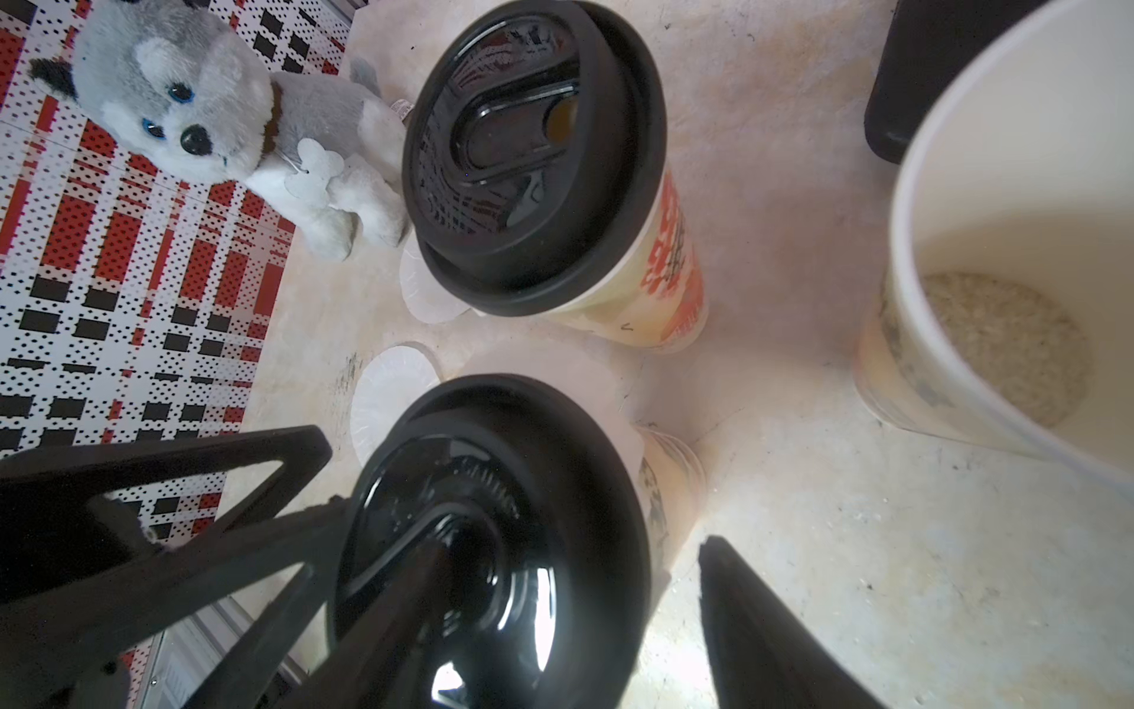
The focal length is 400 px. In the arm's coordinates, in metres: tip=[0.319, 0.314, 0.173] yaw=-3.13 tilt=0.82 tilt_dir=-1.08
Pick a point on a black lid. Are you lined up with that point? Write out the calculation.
Black lid: pixel (533, 158)
Where the gripper would land if it went straight down: (573, 575)
Offset right in the picture ≈ -0.004 m
Offset up in the picture ≈ 0.097 m
Picture right, in the arm's axes = (cos(yaw), sin(yaw)) = (cos(-3.13), sin(-3.13)) = (-1.000, -0.012)
Picture up, in the arm's axes = (-sin(yaw), cos(yaw)) = (0.012, -1.000)
Move = offset right × picture right + offset up × picture up = -0.004 × (-1.000, -0.012) + 0.097 × (0.012, -1.000) = (0.005, -0.097) m
Goal = tip + move = (0.319, 0.314) + (0.005, -0.097) = (0.324, 0.217) m
Distance to move = √(0.005² + (-0.097)²) = 0.097 m
Lined up (within 0.02 m)? 0.097 ≥ 0.02, so no
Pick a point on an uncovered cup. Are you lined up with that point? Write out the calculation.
Uncovered cup: pixel (1010, 124)
Where the gripper would land if it went straight down: (573, 575)
Offset right in the picture ≈ 0.100 m
Offset up in the picture ≈ 0.094 m
Picture right, in the arm's axes = (cos(yaw), sin(yaw)) = (cos(-3.13), sin(-3.13)) = (-1.000, -0.012)
Picture up, in the arm's axes = (-sin(yaw), cos(yaw)) = (0.012, -1.000)
Move = offset right × picture right + offset up × picture up = 0.100 × (-1.000, -0.012) + 0.094 × (0.012, -1.000) = (-0.099, -0.095) m
Goal = tip + move = (0.319, 0.314) + (-0.099, -0.095) = (0.220, 0.219) m
Distance to move = √((-0.099)² + (-0.095)²) = 0.137 m
Lined up (within 0.02 m)? 0.137 ≥ 0.02, so no
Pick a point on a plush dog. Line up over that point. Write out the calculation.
Plush dog: pixel (163, 75)
Where the gripper would land if it went straight down: (573, 575)
Offset right in the picture ≈ -0.302 m
Offset up in the picture ≈ 0.257 m
Picture right, in the arm's axes = (cos(yaw), sin(yaw)) = (cos(-3.13), sin(-3.13)) = (-1.000, -0.012)
Picture up, in the arm's axes = (-sin(yaw), cos(yaw)) = (0.012, -1.000)
Move = offset right × picture right + offset up × picture up = -0.302 × (-1.000, -0.012) + 0.257 × (0.012, -1.000) = (0.305, -0.253) m
Goal = tip + move = (0.319, 0.314) + (0.305, -0.253) = (0.624, 0.061) m
Distance to move = √(0.305² + (-0.253)²) = 0.396 m
Lined up before the move (within 0.02 m)? 0.396 ≥ 0.02, so no
